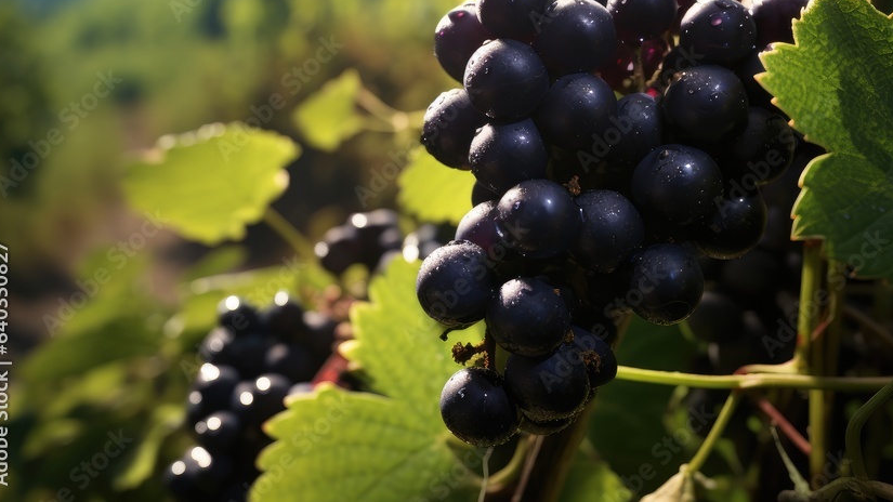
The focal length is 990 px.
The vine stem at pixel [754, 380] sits 21.1 centimeters from the camera.
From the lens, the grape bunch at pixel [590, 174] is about 18.5 centimeters away.
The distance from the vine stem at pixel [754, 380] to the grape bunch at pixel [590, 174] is 6.3 centimeters.
